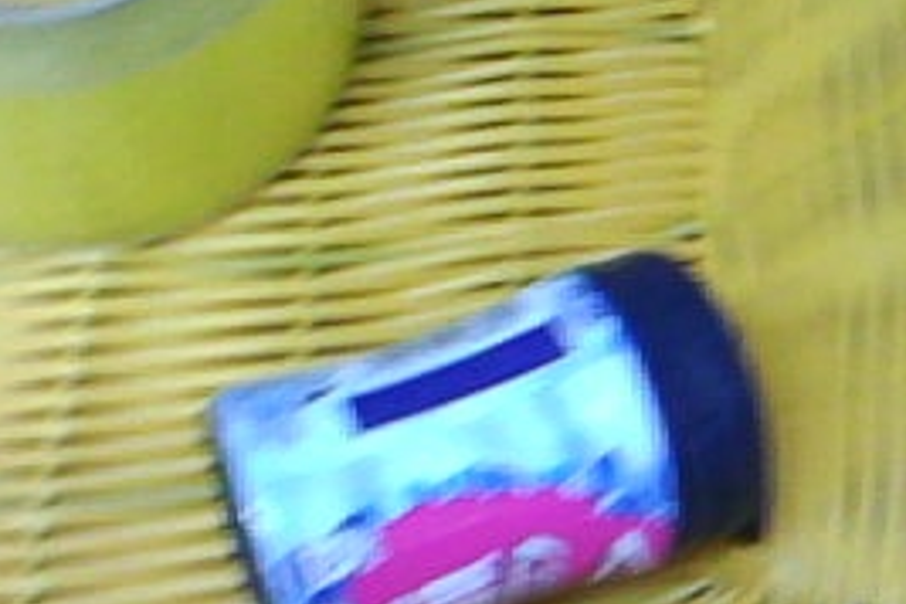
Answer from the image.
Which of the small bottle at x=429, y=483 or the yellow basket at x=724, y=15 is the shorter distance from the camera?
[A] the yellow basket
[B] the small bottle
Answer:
B
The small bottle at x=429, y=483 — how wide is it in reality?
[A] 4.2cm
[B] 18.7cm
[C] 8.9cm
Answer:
A
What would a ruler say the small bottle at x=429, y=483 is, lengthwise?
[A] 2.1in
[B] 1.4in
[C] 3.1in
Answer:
C
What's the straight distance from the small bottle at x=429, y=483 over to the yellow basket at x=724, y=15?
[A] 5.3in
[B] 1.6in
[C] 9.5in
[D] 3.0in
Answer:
A
